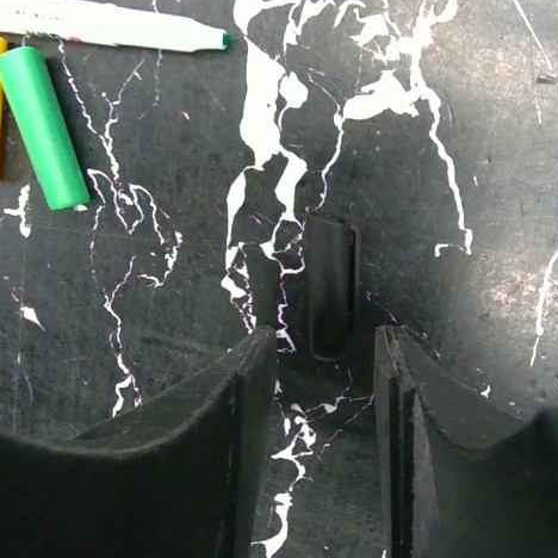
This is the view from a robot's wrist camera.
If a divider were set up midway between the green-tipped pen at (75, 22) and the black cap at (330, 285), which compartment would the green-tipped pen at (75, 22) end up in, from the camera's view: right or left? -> left
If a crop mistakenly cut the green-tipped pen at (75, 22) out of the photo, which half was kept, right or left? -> right
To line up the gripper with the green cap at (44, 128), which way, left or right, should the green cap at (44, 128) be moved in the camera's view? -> right
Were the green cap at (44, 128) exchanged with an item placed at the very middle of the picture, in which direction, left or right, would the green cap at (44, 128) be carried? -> right
